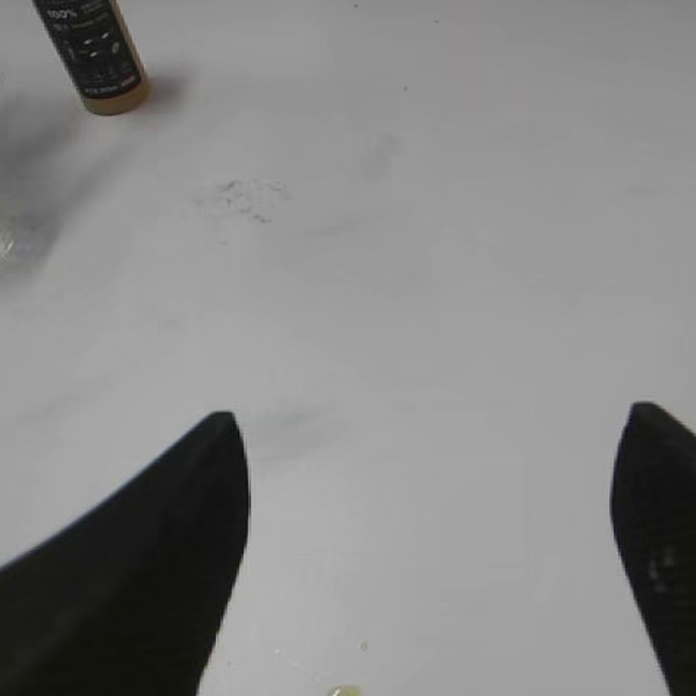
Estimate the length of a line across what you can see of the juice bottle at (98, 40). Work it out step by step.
Actual span ≈ 4.8 cm
Edges: (62, 59), (126, 27)
Span in pixels = √((126 - 62)² + (59 - 27)²) = 72 px
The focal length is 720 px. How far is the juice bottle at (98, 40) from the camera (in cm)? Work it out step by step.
Depth = focal length · actual span / span in pixels = 720 · 4.8 / 72 = 48.0 cm
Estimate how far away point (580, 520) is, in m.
0.337
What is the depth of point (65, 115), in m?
0.532
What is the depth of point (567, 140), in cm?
50.7
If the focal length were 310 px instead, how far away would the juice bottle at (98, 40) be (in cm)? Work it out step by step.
Depth = focal length · actual span / span in pixels = 310 · 4.8 / 72 = 20.7 cm
